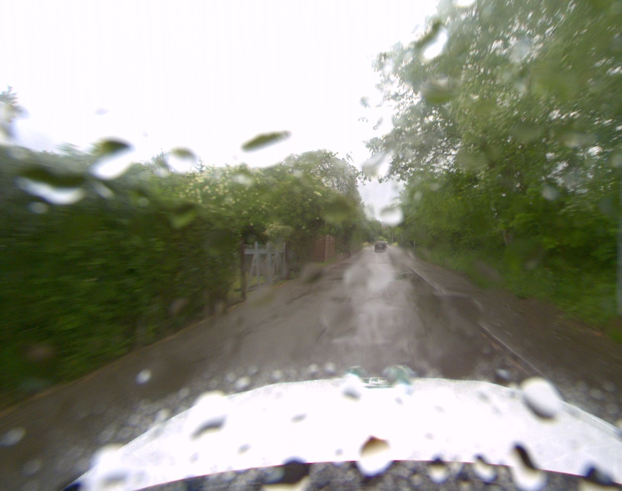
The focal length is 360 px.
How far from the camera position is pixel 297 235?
1511 cm

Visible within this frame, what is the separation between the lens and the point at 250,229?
60.3ft

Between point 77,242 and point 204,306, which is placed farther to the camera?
point 204,306

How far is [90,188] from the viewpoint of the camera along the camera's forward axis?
4.71 meters

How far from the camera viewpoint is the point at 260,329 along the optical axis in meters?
6.48

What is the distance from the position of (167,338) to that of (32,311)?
239 centimetres

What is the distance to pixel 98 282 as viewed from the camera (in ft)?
16.0

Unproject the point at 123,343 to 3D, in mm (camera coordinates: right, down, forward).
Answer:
(-2433, 1289, 5395)

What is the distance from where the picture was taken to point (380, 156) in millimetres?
11139

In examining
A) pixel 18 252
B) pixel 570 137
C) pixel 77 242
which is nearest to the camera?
pixel 18 252

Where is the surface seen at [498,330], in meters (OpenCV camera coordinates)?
(3.00, 1.35, 5.36)

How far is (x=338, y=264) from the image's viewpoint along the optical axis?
939 inches

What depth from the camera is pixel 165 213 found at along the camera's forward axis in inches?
241

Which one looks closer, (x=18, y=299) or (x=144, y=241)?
(x=18, y=299)

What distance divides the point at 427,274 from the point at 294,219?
604cm

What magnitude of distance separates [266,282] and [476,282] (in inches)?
262

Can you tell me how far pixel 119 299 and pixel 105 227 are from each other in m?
0.94

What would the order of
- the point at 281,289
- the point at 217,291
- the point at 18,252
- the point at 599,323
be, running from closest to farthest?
the point at 18,252 < the point at 599,323 < the point at 217,291 < the point at 281,289

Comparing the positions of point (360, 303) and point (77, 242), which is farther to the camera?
point (360, 303)

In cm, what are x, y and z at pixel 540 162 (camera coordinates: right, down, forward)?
(448, -161, 638)

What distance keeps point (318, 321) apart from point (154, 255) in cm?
302

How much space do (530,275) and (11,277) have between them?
938cm

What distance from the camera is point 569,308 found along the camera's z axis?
19.1ft
